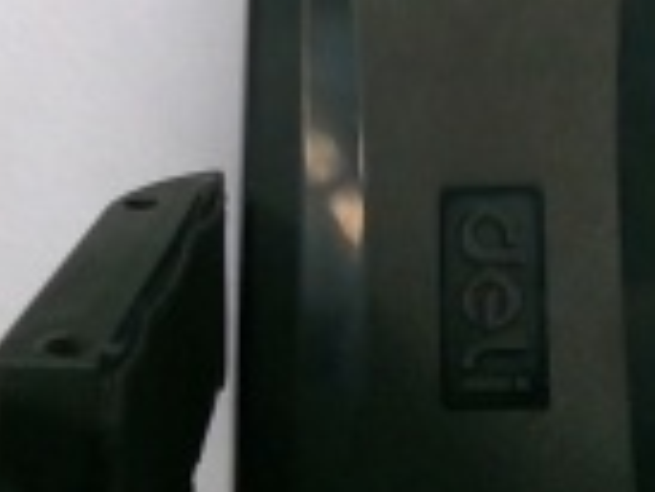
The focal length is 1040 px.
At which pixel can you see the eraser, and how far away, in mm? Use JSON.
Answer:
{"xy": [494, 246], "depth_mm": 79}

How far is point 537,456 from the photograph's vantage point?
0.08 metres

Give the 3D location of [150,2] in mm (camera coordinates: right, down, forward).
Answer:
(-23, -32, 136)

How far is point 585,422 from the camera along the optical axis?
0.08 meters

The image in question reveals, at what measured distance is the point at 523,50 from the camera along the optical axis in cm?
7.9

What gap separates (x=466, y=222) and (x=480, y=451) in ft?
0.06

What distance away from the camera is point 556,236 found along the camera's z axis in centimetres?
7.8

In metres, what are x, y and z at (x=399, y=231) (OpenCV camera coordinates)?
(0.006, -0.001, 0.079)

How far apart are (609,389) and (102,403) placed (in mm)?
37

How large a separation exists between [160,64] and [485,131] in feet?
0.22

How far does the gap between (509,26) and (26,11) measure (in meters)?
0.08

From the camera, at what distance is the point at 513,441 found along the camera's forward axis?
7.8 cm

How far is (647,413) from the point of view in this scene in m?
0.08

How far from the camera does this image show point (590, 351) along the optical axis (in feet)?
0.26

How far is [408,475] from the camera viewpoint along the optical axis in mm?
78
